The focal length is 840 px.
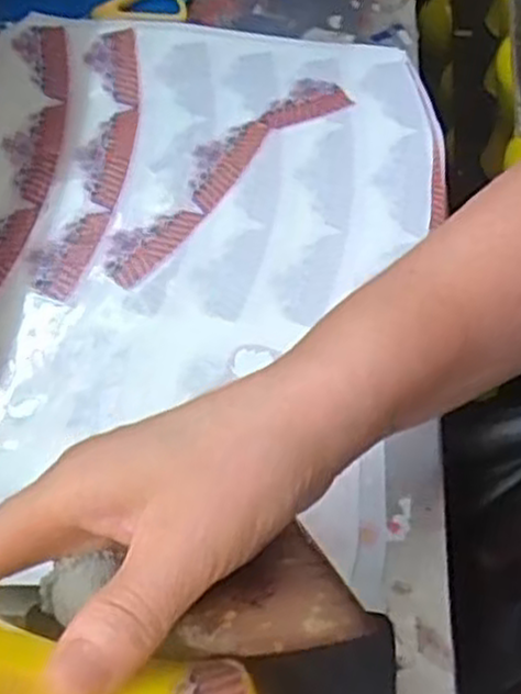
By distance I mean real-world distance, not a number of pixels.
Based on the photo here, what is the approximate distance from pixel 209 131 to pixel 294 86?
66 millimetres

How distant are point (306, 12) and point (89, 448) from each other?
0.41 metres

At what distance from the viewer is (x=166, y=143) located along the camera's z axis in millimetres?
511

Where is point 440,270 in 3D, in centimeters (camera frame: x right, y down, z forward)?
(6.7, -2.9, 31.1)

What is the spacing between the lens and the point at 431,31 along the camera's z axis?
109.2cm

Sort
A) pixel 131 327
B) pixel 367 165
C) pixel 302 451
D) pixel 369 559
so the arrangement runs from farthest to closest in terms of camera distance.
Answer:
pixel 367 165 > pixel 131 327 > pixel 369 559 > pixel 302 451

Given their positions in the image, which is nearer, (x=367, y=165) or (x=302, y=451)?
(x=302, y=451)

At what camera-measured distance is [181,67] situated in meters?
0.53

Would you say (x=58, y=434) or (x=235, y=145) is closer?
(x=58, y=434)

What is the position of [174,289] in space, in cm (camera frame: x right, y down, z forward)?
(-4.6, -3.2, 45.0)

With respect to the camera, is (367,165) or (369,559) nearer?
(369,559)

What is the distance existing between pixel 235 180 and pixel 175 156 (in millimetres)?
43

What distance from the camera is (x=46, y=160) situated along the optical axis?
502mm

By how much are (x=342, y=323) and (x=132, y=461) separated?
0.09m

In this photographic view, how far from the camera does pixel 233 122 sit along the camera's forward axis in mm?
516

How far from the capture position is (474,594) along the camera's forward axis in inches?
16.14

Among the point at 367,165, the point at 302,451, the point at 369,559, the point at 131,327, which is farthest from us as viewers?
the point at 367,165

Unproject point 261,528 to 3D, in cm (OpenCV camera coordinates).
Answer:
(0.0, 5.4, 25.3)

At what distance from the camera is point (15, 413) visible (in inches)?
16.40

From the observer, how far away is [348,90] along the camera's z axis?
530mm

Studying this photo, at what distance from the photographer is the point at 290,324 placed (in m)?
0.44

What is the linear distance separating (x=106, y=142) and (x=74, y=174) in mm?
30

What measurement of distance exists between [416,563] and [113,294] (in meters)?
0.21
